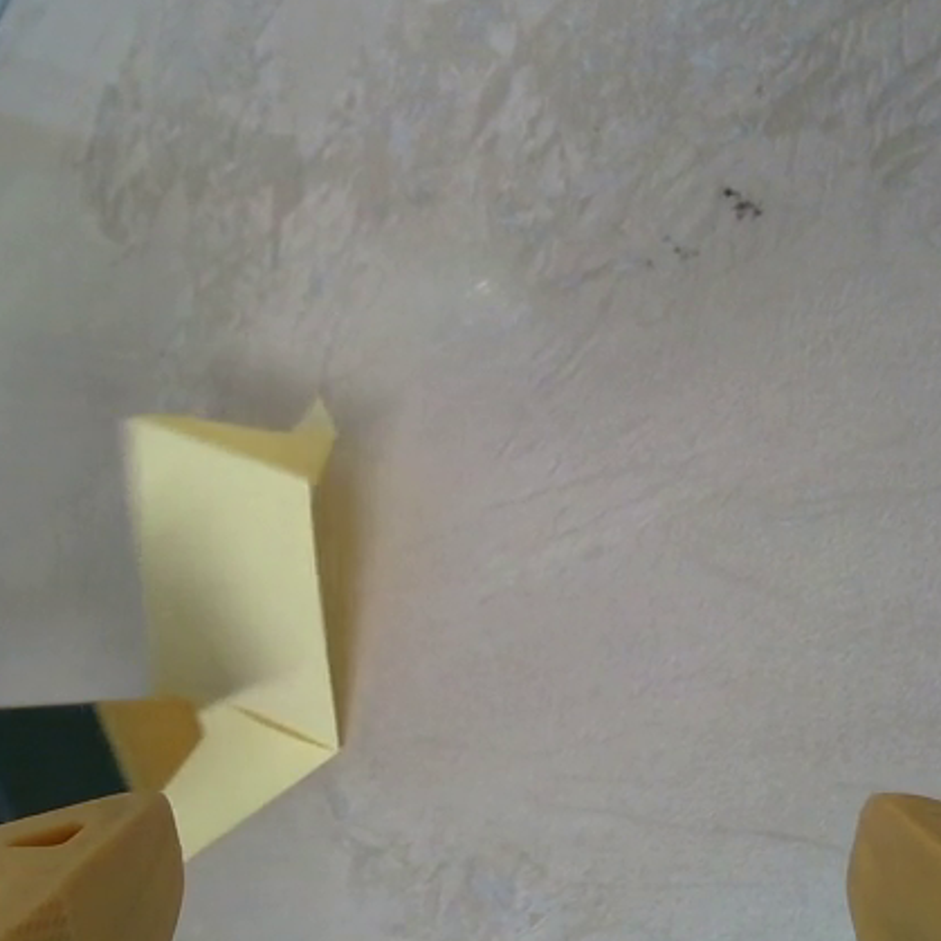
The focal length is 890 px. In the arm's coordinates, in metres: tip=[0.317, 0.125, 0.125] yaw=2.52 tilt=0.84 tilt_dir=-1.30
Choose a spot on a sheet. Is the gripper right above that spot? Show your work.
Sheet: pixel (234, 623)
Going straight down, the gripper lands at: (886, 691)
Error right in the image ≈ -0.213 m
Error up in the image ≈ 0.002 m
Image right, in the arm's axes = (cos(yaw), sin(yaw)) = (cos(2.52), sin(2.52)) = (-0.813, 0.582)
Image up, in the arm's axes = (-sin(yaw), cos(yaw)) = (-0.582, -0.813)
Move = error right × image right + error up × image up = -0.213 × (-0.813, 0.582) + 0.002 × (-0.582, -0.813) = (0.172, -0.126) m
Target = tip + move = (0.317, 0.125) + (0.172, -0.126) = (0.489, -0.001) m
Distance to move = √(0.172² + (-0.126)²) = 0.213 m
Lined up (within 0.02 m)? 0.213 ≥ 0.02, so no
